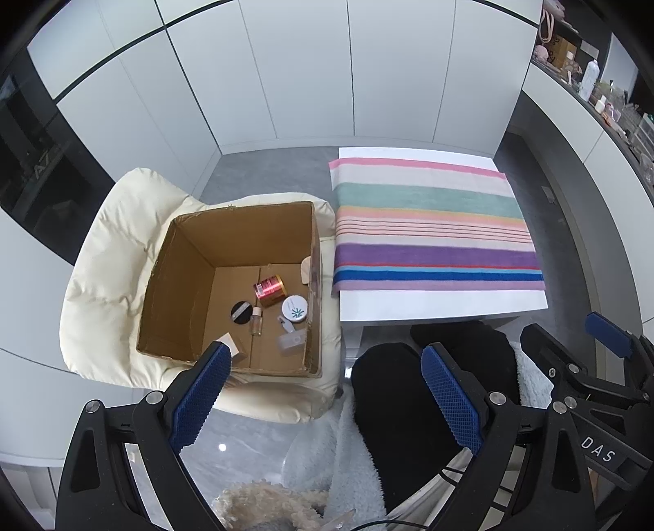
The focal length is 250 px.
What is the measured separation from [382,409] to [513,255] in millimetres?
508

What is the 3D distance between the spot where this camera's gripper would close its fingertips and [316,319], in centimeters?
27.0

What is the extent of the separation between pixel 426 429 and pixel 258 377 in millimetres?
353

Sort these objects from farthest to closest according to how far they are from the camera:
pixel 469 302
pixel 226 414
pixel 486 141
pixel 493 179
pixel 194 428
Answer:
pixel 486 141
pixel 226 414
pixel 493 179
pixel 469 302
pixel 194 428

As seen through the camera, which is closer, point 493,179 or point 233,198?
point 493,179

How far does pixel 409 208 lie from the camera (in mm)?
601

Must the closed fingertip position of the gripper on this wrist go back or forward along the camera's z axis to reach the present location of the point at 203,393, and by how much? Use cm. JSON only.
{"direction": "back", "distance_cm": 4.8}

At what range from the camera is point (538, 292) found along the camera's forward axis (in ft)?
1.552

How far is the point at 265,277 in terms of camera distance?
1.957 ft

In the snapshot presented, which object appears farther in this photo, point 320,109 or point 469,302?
point 320,109

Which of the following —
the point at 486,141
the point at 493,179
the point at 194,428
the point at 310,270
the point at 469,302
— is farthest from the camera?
the point at 486,141

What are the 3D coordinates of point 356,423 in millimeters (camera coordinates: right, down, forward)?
(52, 246, 367)

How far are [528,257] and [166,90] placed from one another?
164.0cm

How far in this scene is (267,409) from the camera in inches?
14.58

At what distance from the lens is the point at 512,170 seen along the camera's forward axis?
123.1 centimetres

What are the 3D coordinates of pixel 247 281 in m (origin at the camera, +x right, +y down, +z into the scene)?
(-0.191, 0.012, 0.598)

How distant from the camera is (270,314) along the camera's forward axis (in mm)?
557

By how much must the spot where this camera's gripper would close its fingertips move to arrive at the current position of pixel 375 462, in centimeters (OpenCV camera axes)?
(7.2, 23.2, 15.1)

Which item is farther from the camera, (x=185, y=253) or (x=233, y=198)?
(x=233, y=198)

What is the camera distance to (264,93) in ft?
3.481

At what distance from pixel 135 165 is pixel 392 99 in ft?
4.188

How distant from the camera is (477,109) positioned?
37.26 inches

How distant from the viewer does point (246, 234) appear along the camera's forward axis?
1.616 feet

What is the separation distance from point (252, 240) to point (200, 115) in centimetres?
124.5

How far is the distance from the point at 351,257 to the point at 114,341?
1.803ft

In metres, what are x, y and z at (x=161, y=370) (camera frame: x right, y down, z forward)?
(-0.343, 0.197, 0.418)

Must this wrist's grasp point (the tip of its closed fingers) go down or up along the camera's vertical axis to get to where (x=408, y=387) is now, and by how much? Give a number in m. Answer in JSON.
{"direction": "down", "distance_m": 0.149}
